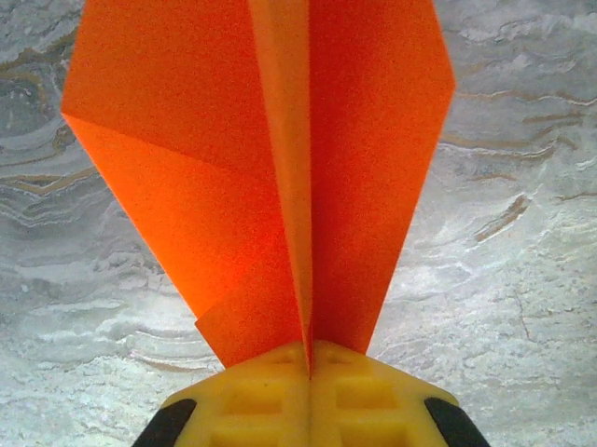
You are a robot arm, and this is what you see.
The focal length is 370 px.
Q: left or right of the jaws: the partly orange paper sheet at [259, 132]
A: left
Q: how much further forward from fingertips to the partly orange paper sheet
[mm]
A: 14
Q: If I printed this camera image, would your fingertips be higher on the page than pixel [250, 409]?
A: yes
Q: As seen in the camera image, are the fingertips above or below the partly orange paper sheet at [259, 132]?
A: below
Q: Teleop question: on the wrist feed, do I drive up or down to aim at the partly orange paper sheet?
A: up
